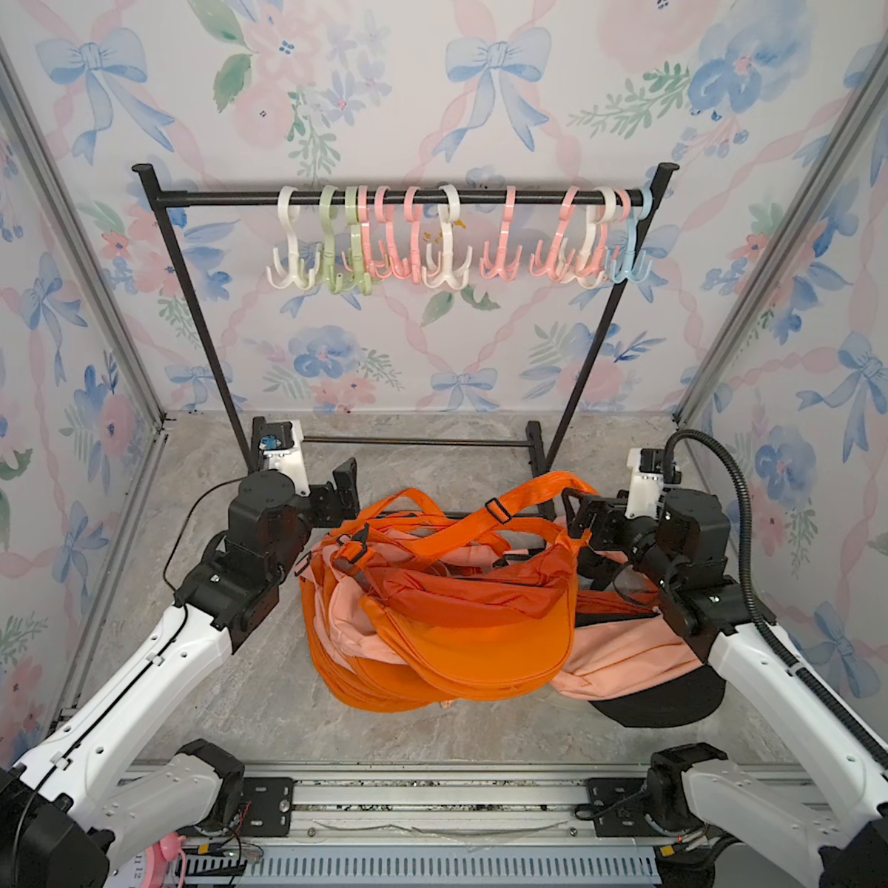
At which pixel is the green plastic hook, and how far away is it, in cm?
(329, 198), 66.5 cm
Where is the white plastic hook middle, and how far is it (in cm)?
(448, 201), 66.6 cm
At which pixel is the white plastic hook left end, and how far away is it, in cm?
(300, 272), 73.5 cm
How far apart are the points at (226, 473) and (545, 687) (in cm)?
74.1
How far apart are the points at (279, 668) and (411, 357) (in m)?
0.66
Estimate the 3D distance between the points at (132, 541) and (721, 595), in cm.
96.2
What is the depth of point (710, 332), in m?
1.11
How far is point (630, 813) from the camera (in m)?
0.75
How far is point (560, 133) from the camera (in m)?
0.84
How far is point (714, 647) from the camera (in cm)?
55.8
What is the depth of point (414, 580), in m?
0.74
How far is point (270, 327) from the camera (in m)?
1.10
